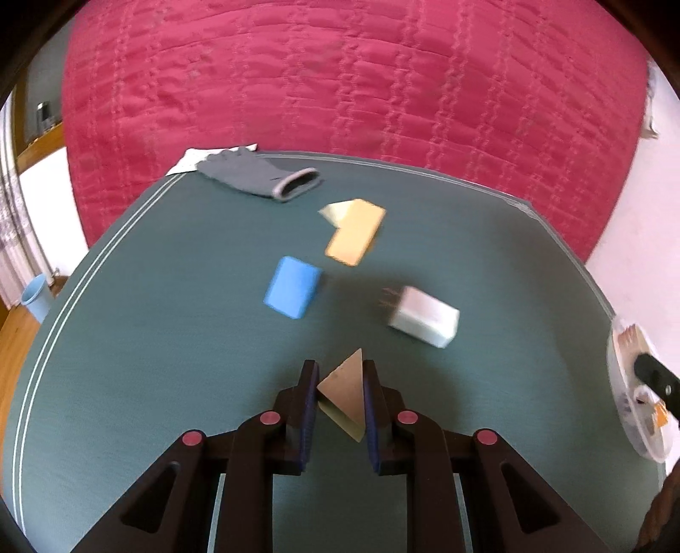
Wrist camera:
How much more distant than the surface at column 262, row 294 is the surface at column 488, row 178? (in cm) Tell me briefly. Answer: by 29.5 centimeters
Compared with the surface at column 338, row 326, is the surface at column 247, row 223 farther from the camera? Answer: Yes
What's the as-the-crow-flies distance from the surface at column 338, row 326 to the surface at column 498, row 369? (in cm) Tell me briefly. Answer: Close to 13.0 centimeters.
